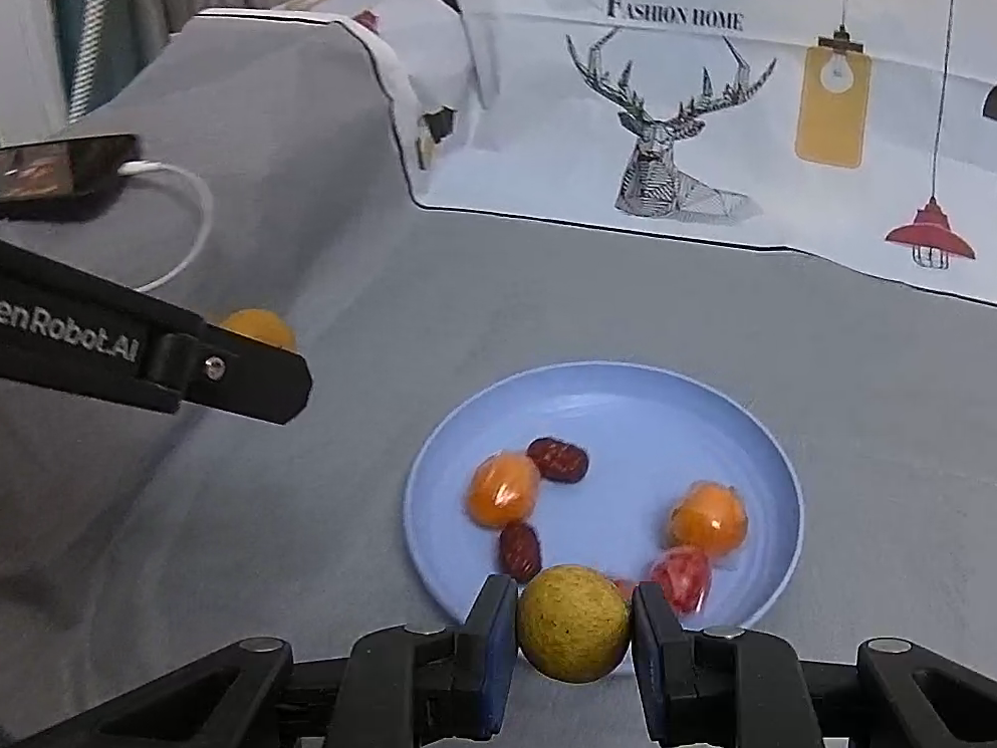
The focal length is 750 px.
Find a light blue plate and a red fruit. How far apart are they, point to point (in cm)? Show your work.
Light blue plate: pixel (653, 430), depth: about 42.3 cm
Red fruit: pixel (681, 570), depth: about 33.0 cm
Gap in the image plane: about 6.2 cm
Depth gap = 42.3 - 33.0 = 9.3 cm
Total distance = sqrt(gap in the image plane^2 + depth gap^2) = sqrt(6.2^2 + 9.3^2) = 11.2 cm
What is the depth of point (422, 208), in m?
0.62
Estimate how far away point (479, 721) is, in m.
0.10
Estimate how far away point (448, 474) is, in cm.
39.4
